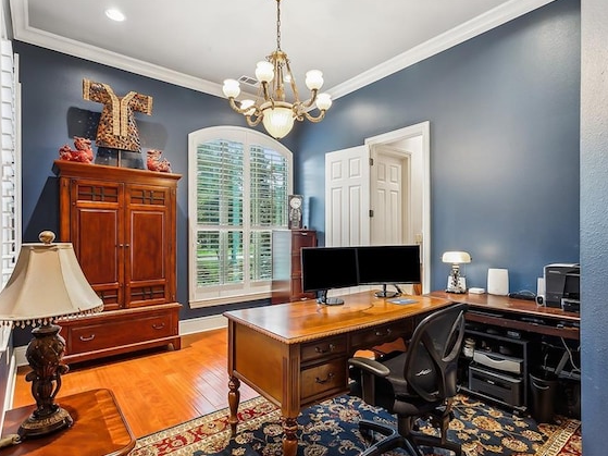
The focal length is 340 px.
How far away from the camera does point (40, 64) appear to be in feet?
11.5

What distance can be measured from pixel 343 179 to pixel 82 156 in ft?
9.93

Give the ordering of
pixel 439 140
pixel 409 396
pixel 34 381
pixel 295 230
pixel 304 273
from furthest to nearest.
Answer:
pixel 295 230
pixel 439 140
pixel 304 273
pixel 409 396
pixel 34 381

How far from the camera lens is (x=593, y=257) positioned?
1.29 m

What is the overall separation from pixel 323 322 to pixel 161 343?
8.46 ft

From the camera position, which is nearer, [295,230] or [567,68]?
[567,68]

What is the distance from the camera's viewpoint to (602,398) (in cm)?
125

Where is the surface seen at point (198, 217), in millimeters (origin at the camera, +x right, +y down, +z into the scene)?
(-1413, -146, 4519)

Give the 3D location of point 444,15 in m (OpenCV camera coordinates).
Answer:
(1.32, -1.99, 3.13)

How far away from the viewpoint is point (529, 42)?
2.91 meters

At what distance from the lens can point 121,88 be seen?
4.00 m

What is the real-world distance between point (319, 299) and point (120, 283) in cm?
228

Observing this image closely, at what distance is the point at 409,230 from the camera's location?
5.02 meters

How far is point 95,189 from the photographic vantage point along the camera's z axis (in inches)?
136

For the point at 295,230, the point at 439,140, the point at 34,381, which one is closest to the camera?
the point at 34,381

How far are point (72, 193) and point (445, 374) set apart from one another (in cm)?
356

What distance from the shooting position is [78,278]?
51.0 inches

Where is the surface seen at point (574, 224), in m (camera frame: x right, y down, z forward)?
(2.14, -0.03, 2.63)

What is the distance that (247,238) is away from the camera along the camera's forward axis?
496cm

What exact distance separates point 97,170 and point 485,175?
12.6 feet

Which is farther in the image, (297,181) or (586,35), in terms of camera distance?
(297,181)

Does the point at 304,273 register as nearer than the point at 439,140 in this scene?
Yes

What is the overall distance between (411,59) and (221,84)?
253 centimetres
